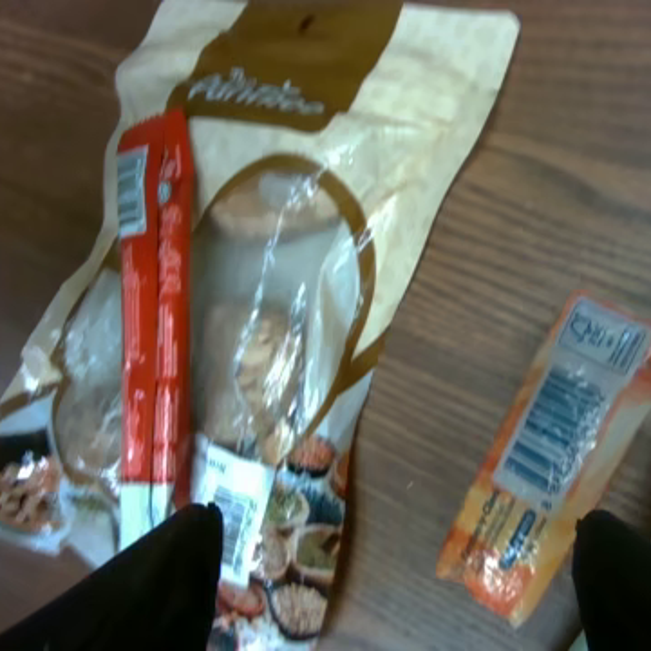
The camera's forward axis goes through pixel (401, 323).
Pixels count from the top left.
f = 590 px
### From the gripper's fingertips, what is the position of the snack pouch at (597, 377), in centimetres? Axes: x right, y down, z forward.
(5.9, -1.9, 8.2)

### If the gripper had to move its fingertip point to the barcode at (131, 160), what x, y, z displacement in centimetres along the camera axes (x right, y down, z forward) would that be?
(-9.6, -9.3, 11.3)

